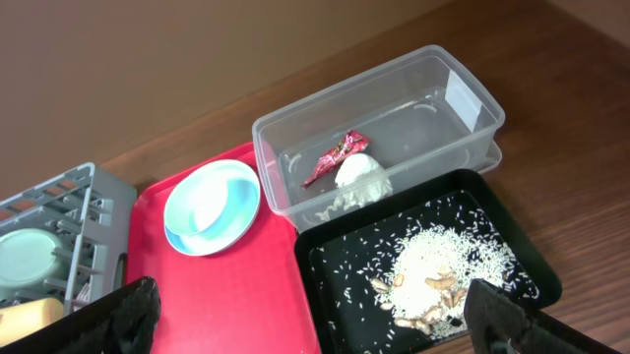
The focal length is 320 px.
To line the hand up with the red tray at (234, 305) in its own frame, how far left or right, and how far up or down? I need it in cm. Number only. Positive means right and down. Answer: -11.3, 28.9
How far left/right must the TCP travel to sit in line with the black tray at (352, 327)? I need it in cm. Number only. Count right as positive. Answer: 5.0
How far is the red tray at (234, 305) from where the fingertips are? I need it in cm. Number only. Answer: 41.0
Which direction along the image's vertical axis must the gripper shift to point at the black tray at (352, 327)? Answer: down
